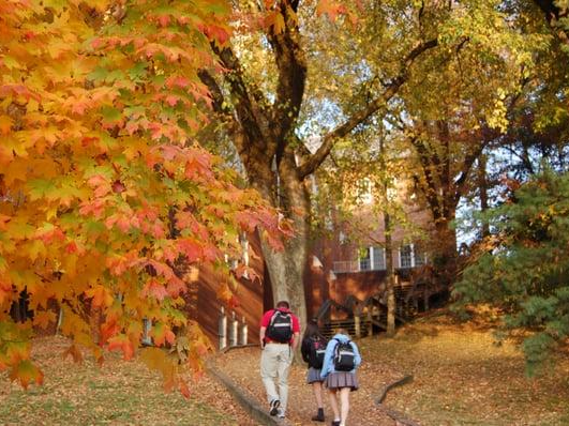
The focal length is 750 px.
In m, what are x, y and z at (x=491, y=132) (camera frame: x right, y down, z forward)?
(7.43, -2.91, 27.06)

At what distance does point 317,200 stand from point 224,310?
460 cm

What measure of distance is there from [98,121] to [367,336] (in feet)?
76.9

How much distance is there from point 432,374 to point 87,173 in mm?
15943

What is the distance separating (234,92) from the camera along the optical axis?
1677cm

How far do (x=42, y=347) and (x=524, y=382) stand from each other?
11.9 meters

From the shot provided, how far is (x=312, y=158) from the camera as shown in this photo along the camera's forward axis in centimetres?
1846

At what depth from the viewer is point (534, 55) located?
2061cm

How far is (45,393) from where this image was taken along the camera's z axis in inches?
530

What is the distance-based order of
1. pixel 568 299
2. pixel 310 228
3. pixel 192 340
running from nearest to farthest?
pixel 192 340 < pixel 568 299 < pixel 310 228

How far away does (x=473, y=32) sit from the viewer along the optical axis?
14.5 m

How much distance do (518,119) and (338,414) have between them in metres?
16.9

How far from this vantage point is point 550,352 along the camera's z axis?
12615 mm

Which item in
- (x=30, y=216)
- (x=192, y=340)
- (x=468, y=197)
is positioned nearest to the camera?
(x=30, y=216)

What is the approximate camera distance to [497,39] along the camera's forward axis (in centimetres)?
1451

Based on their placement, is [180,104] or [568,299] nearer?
[180,104]

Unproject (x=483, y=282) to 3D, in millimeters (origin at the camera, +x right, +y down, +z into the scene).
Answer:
(3643, 1263, 13766)

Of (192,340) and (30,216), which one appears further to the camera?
(192,340)

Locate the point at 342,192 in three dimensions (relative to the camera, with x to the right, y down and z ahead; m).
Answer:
(1.67, -0.60, 21.71)

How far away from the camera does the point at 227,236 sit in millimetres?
4908

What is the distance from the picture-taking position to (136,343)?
4.49 m

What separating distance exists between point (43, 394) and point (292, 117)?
823 centimetres

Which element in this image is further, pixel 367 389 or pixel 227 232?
pixel 367 389
